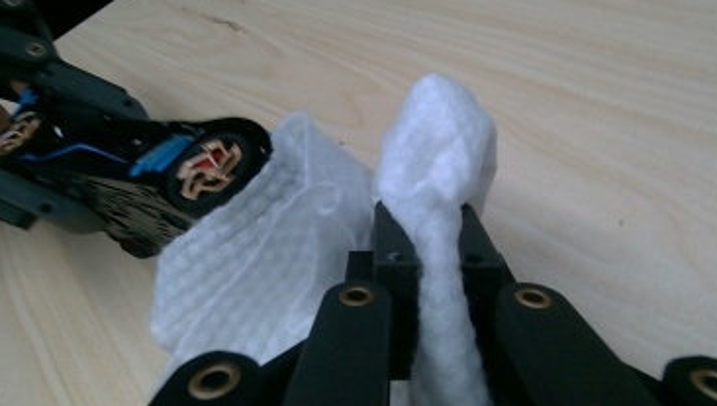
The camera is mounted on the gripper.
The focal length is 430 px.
The spot at pixel (571,265) is how far from the quilted white wipe at (257,246)?
(a) 92 mm
(b) 53 mm
(c) 158 mm
a
The spot at pixel (130,177) is how far from the spot at pixel (500,308)?
(a) 96 mm
(b) 186 mm
a
The spot at pixel (81,142) is how far from the spot at pixel (400,185)?
(a) 198 mm
(b) 413 mm
(c) 95 mm
(d) 45 mm
c
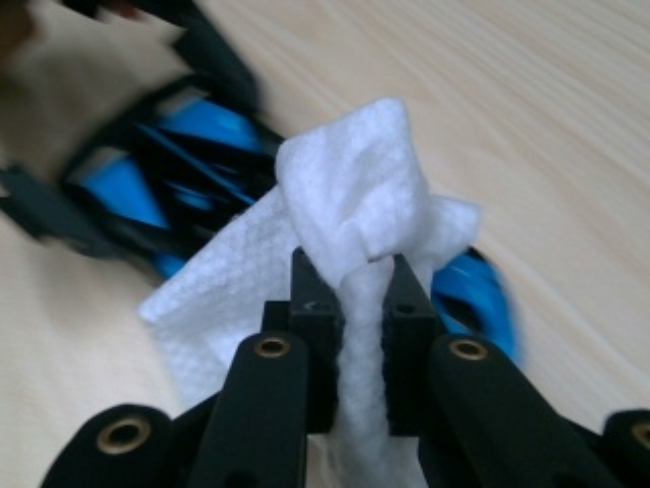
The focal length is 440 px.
The car at (196,161) is how far from the spot at pixel (506,131)?
(a) 81 mm
(b) 122 mm
b
The white wet wipe at (348,218) is how far from the spot at pixel (630,279)?
(a) 71 mm
(b) 107 mm
b
The spot at pixel (171,403) is how far from the spot at pixel (360,354)?
(a) 27 mm
(b) 57 mm
b
